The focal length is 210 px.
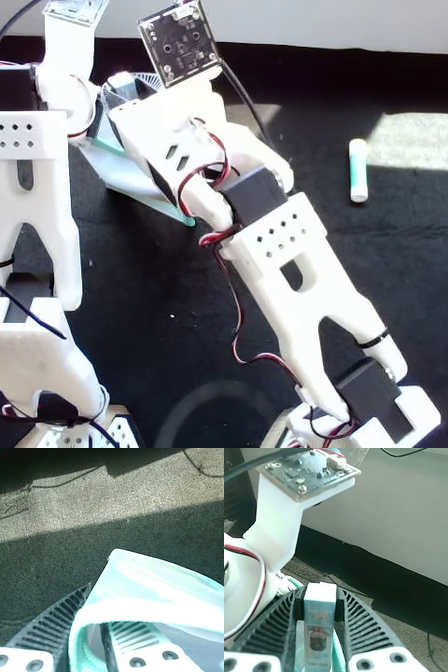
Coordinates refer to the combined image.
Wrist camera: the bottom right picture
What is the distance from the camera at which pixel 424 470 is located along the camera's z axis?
0.990ft

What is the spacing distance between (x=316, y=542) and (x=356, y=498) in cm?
15.6

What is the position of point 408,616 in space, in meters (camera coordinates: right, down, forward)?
(0.128, 0.099, 0.371)

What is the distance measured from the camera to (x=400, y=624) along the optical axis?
363mm

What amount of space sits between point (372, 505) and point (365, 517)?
3.5 cm

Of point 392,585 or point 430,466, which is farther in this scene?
point 392,585

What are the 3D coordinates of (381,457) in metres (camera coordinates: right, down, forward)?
(0.070, -0.158, 0.326)

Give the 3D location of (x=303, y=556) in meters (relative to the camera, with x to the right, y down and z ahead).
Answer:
(-0.075, -0.009, 0.479)

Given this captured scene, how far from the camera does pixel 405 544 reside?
0.401 metres

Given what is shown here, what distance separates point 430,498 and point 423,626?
209mm

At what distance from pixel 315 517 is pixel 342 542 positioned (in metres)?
0.088

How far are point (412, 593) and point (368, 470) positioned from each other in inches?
9.30

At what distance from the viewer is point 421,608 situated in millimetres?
380

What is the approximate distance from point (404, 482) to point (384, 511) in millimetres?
65

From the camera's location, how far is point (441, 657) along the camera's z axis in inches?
12.67

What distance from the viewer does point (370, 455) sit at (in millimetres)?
335

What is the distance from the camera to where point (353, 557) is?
1.543 feet

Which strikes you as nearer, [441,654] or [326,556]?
[441,654]

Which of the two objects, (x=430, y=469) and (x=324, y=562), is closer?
(x=430, y=469)

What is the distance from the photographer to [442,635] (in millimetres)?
345

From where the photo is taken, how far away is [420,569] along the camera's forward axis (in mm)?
420
